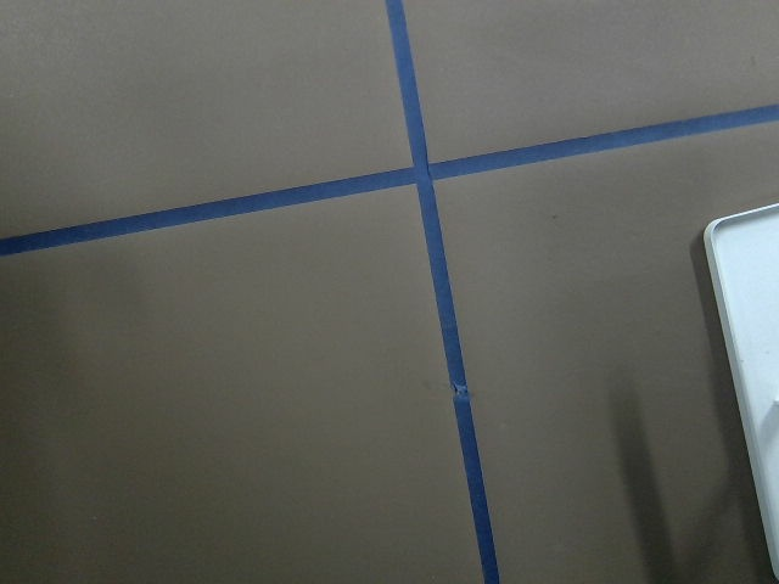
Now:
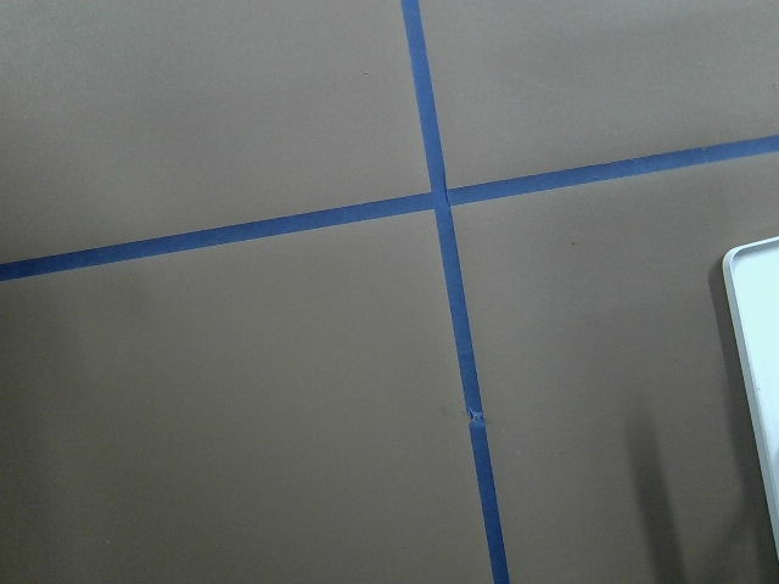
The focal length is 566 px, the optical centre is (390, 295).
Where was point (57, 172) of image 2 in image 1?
[43, 150]
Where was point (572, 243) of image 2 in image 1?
[554, 217]
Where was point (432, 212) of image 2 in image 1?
[414, 186]
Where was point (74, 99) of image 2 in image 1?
[60, 78]
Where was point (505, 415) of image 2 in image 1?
[489, 388]
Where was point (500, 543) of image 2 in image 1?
[486, 517]
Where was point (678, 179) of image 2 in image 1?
[658, 152]
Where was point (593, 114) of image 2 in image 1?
[573, 88]
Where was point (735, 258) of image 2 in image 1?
[716, 229]
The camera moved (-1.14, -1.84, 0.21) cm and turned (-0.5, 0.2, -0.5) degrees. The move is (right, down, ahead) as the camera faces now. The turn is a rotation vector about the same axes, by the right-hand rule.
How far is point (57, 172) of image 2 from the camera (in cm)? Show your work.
Match in image 1: (43, 150)
Lens distortion: small
Corrected for the turn = (43, 150) rotated by (0.5, -0.2, 0.5) degrees = (41, 141)
Shift in y = 141 - 172 = -31 px
Pixels from centre = 141 - 295 = -154 px
Depth = (focal length × move down - pixels from centre × move ahead) / shift = (566 × (-1.84) - (-154) × 0.21) / (-31) = (-1041.44 - (-32.34)) / (-31) = -1009.1 / (-31) = 32.6 cm
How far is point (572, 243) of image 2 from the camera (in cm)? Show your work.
Match in image 1: (554, 217)
Lens distortion: small
Corrected for the turn = (554, 217) rotated by (0.5, -0.2, 0.5) degrees = (553, 213)
Shift in y = 213 - 243 = -30 px
Pixels from centre = 213 - 295 = -82 px
Depth = (focal length × move down - pixels from centre × move ahead) / shift = (566 × (-1.84) - (-82) × 0.21) / (-30) = (-1041.44 - (-17.22)) / (-30) = -1024.22 / (-30) = 34.1 cm
